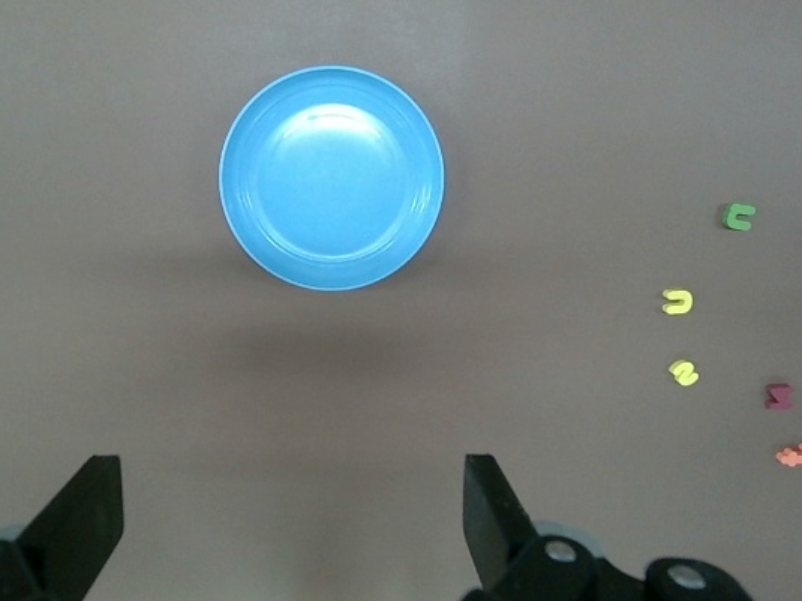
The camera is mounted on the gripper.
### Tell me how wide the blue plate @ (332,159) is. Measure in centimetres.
About 19.5 centimetres.

